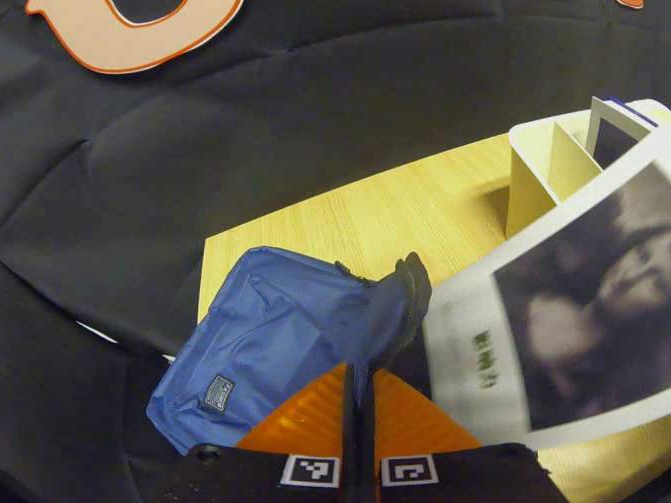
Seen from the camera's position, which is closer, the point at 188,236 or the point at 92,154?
the point at 92,154

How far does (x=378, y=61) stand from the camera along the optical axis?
38.6 centimetres

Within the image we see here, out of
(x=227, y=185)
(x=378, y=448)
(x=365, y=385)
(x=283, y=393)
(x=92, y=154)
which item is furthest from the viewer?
(x=227, y=185)

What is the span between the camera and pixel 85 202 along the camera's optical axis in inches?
17.25

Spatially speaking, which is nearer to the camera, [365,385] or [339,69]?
[365,385]

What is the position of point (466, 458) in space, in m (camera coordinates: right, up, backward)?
(0.034, -0.063, -0.062)

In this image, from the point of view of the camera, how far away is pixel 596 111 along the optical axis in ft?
0.85

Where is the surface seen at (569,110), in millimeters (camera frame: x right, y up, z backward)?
(538, 366, -522)

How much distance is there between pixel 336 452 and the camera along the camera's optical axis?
7.6 centimetres

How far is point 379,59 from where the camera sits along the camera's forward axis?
384 millimetres

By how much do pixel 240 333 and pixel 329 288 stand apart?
0.12 meters

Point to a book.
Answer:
[589,313]

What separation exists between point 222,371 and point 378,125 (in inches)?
18.73

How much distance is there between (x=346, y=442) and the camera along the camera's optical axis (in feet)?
0.27

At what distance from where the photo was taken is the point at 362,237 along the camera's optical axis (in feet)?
1.70

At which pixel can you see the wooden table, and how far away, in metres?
(368, 212), 0.550 metres

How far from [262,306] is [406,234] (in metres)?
0.26

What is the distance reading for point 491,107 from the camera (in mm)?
499

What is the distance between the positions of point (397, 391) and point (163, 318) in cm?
70.6
